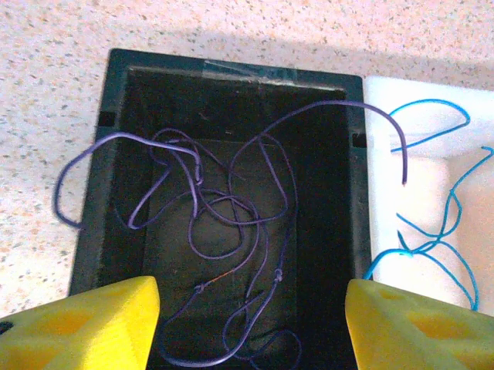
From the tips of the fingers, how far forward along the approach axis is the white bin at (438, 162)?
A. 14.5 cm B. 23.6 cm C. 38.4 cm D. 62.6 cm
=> A. 14.5 cm
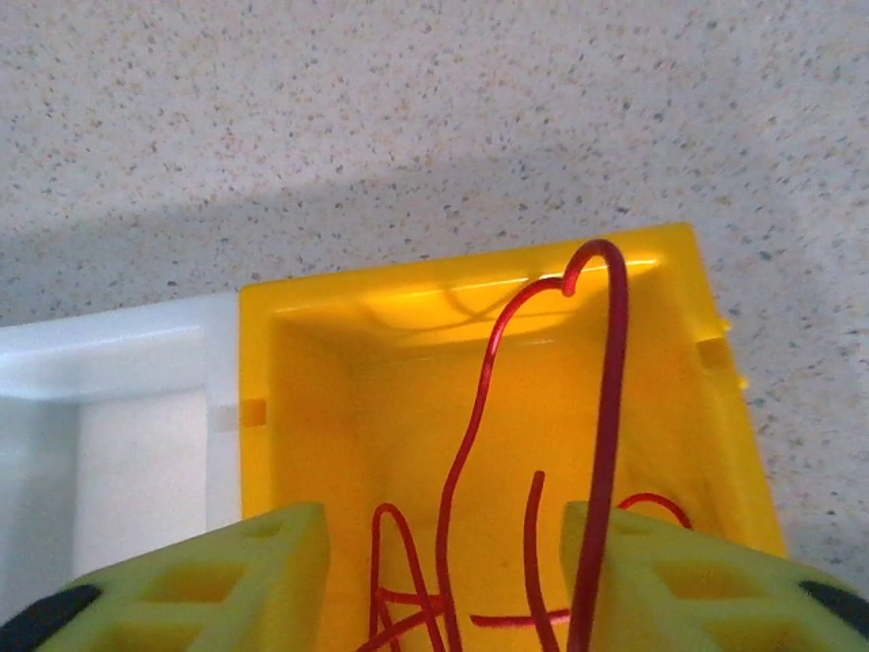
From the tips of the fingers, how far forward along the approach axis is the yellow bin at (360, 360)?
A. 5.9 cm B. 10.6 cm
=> B. 10.6 cm
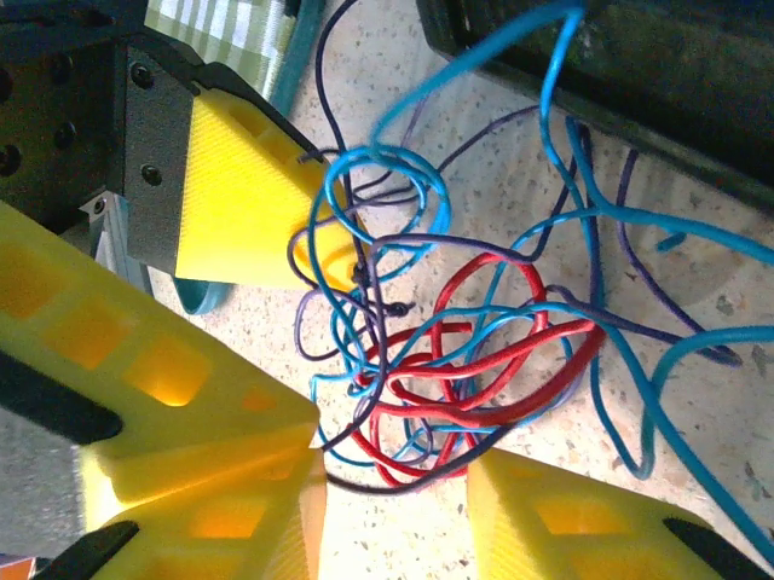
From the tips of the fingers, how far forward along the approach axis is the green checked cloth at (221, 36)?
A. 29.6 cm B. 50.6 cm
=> A. 29.6 cm
